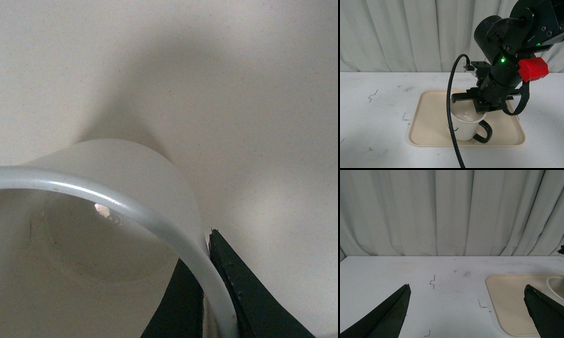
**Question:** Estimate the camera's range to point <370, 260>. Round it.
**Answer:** 0.59m

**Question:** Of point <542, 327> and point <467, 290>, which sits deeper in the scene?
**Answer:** point <467, 290>

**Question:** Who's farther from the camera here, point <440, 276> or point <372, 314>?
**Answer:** point <440, 276>

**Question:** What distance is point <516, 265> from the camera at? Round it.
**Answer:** 0.58m

